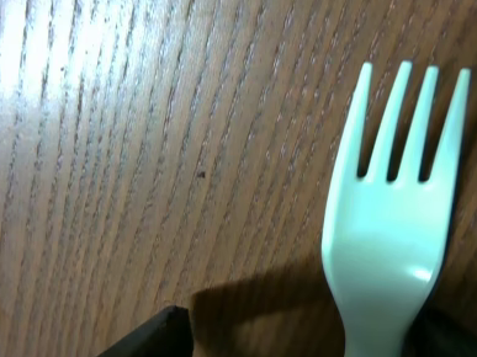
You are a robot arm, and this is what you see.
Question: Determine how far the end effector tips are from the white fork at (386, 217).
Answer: It measures 3.6 centimetres.

